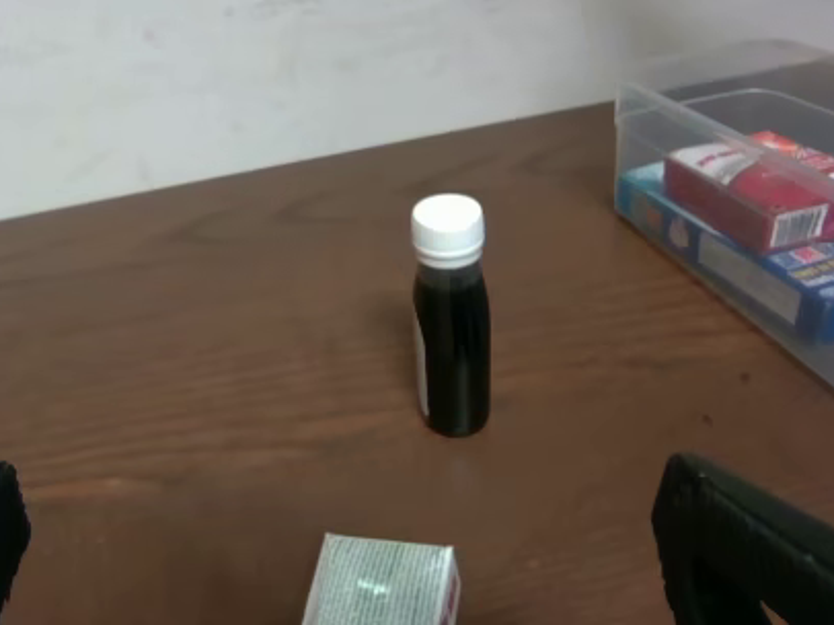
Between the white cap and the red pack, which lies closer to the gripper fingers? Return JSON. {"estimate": "white cap"}
